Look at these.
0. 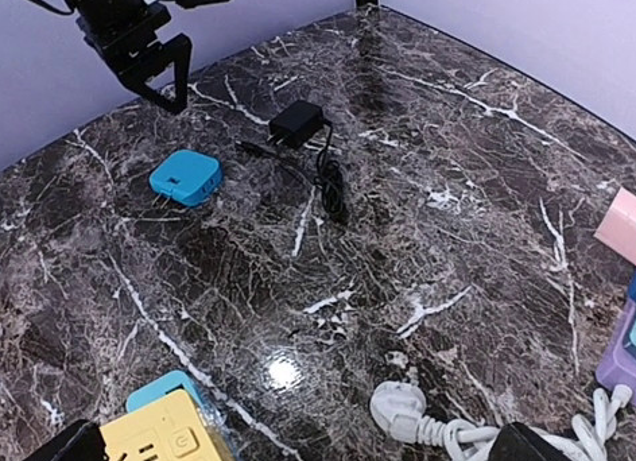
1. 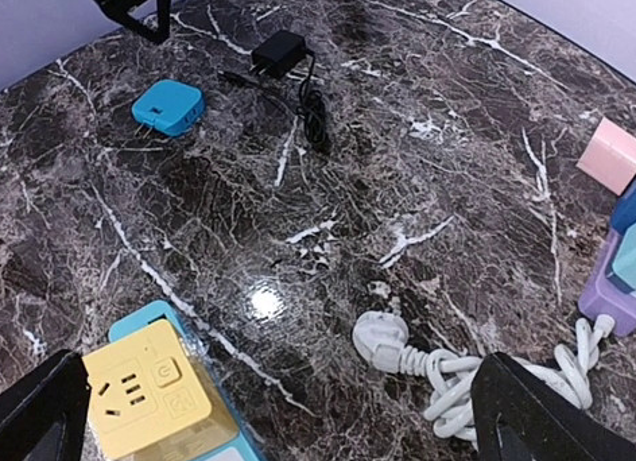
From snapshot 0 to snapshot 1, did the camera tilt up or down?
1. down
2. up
1
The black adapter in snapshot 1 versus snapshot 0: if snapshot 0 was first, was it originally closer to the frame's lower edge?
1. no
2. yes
2
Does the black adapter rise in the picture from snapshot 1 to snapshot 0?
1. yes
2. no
2
